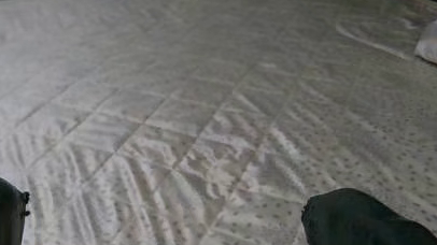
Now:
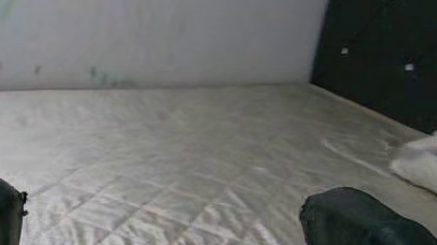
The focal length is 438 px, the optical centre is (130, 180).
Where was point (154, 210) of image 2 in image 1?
[158, 123]
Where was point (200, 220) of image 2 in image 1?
[209, 130]
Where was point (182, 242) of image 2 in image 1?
[192, 156]
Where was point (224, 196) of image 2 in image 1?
[233, 100]
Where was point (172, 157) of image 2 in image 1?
[172, 61]
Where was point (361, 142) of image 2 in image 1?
[379, 23]
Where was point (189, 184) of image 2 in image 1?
[194, 90]
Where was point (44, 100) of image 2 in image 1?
[22, 9]
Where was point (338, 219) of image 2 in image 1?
on the gripper
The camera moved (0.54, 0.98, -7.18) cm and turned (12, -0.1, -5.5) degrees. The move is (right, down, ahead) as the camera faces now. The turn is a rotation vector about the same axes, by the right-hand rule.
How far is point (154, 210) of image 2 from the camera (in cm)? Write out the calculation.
In image 1: (158, 123)
Lens distortion: small
With the camera's turn undone = (158, 123) rotated by (-12, 0.1, 5.5) degrees = (160, 218)
Shift in y = 218 - 210 = 8 px, too small to triangulate
Depth by eye ≈ 80.1 cm
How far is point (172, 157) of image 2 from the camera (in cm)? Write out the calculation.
In image 1: (172, 61)
Lens distortion: small
With the camera's turn undone = (172, 61) rotated by (-12, 0.1, 5.5) degrees = (178, 160)
Shift in x = 178 - 172 = 6 px, too small to triangulate
Depth by eye ≈ 100.7 cm
